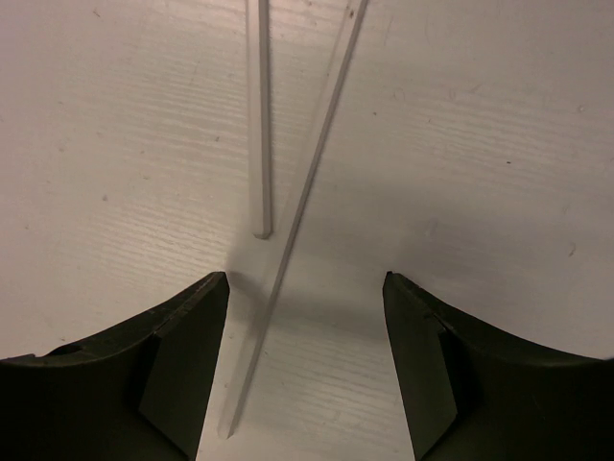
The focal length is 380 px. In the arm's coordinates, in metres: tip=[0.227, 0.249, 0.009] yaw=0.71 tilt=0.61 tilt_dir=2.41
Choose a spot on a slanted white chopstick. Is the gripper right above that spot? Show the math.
Slanted white chopstick: pixel (297, 221)
Where the gripper would land: (304, 279)
Error right in the picture ≈ -0.002 m
Error up in the picture ≈ 0.023 m
Picture right, in the arm's axes = (cos(yaw), sin(yaw)) = (cos(0.71), sin(0.71)) = (0.758, 0.652)
Picture up, in the arm's axes = (-sin(yaw), cos(yaw)) = (-0.652, 0.758)
Move = error right × picture right + error up × picture up = -0.002 × (0.758, 0.652) + 0.023 × (-0.652, 0.758) = (-0.017, 0.016) m
New position = tip + move = (0.227, 0.249) + (-0.017, 0.016) = (0.210, 0.265) m
Distance to move = √((-0.017)² + 0.016²) = 0.023 m
Lined up (within 0.02 m)? 0.023 ≥ 0.02, so no
